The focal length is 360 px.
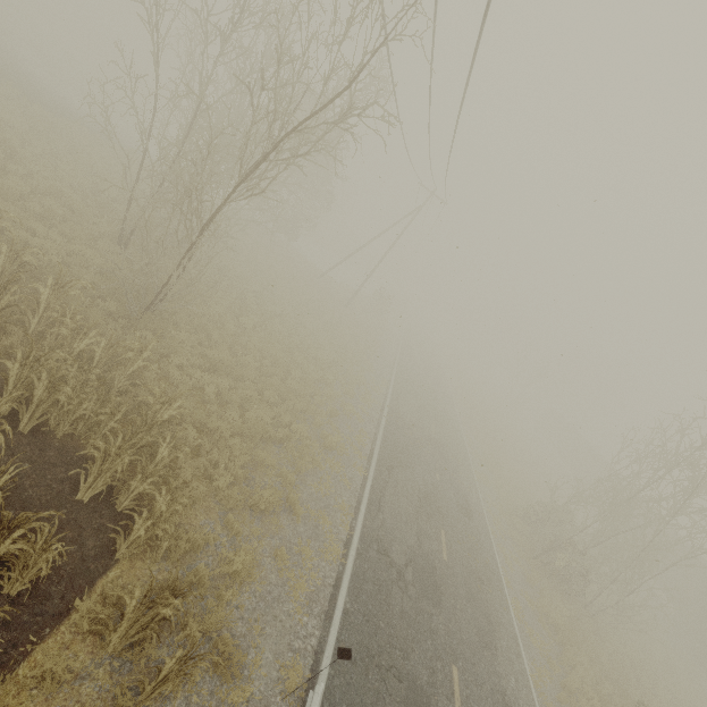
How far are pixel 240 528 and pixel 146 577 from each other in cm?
198

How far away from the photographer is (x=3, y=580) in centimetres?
529

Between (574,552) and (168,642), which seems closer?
(168,642)

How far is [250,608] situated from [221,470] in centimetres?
315

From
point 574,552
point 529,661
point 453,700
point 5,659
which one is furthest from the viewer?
point 574,552

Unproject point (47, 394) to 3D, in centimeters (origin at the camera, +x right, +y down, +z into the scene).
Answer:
(-553, 74, 659)

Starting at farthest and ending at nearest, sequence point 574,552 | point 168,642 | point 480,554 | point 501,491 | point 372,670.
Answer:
point 501,491 → point 574,552 → point 480,554 → point 372,670 → point 168,642

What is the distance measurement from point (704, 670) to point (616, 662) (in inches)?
654

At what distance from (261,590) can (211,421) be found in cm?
450

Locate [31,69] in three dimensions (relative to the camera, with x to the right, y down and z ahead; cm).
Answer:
(-1996, -1758, 2252)

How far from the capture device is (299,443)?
40.8 feet

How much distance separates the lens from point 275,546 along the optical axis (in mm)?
8657

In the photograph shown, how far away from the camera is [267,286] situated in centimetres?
2144

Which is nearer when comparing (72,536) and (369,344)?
(72,536)

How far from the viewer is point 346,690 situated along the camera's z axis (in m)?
7.09

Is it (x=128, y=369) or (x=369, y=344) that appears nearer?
(x=128, y=369)

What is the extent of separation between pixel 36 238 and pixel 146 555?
371 inches

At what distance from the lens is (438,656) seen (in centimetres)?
924

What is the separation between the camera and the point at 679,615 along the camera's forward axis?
27.1m
